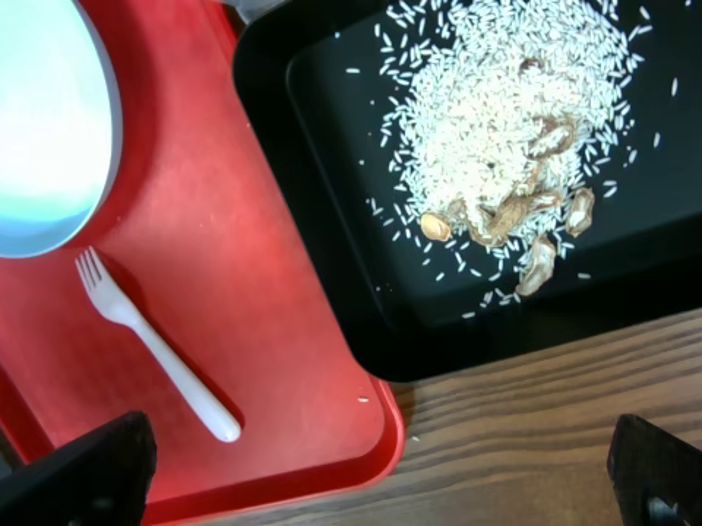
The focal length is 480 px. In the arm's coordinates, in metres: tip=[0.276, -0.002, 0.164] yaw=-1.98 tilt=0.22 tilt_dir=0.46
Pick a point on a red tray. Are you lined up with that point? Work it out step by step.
Red tray: pixel (192, 234)
Spot straight below the gripper: (437, 240)
Offset right in the image ~ -0.148 m
Offset up in the image ~ -0.005 m
Image right, in the arm's axes = (cos(yaw), sin(yaw)) = (cos(-1.98), sin(-1.98)) = (-0.398, -0.917)
Image up, in the arm's axes = (-sin(yaw), cos(yaw)) = (0.917, -0.398)
Move = offset right * image right + offset up * image up = -0.148 * (-0.398, -0.917) + (-0.005) * (0.917, -0.398) = (0.054, 0.138) m
Goal = tip + move = (0.276, -0.002) + (0.054, 0.138) = (0.330, 0.136) m
Distance to move = sqrt(0.054**2 + 0.138**2) = 0.148 m
Lined up (within 0.02 m)? 0.148 >= 0.02, so no
